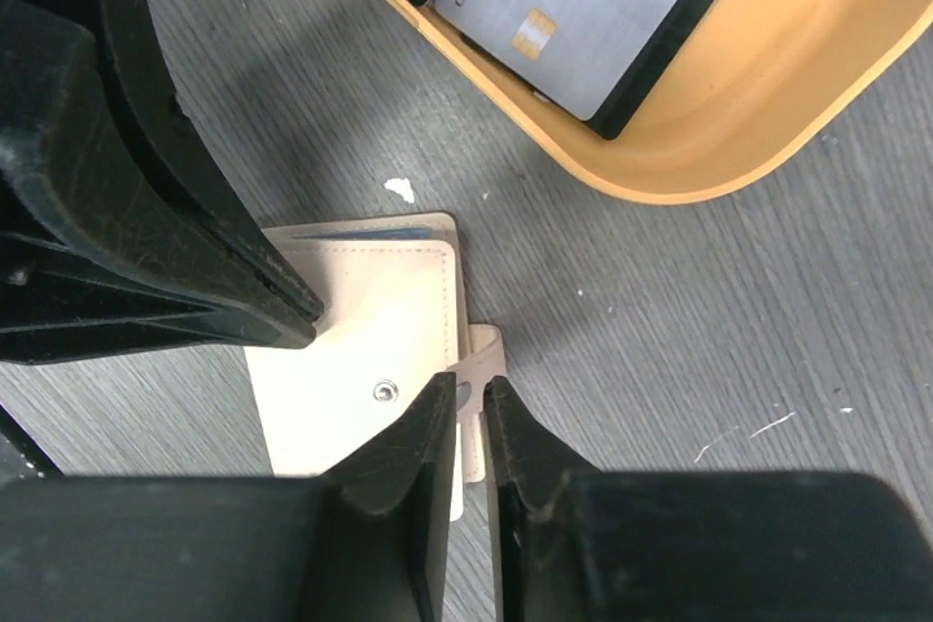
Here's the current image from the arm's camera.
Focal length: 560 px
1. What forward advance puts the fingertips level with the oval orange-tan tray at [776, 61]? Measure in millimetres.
69 mm.
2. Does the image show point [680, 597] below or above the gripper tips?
Below.
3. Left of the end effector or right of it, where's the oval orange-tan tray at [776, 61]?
Right.
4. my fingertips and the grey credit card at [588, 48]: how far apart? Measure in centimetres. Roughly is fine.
10 cm.
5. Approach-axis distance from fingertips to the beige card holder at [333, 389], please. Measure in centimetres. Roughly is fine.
2 cm.
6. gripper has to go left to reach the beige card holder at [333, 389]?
Yes.
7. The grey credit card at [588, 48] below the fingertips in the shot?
No.
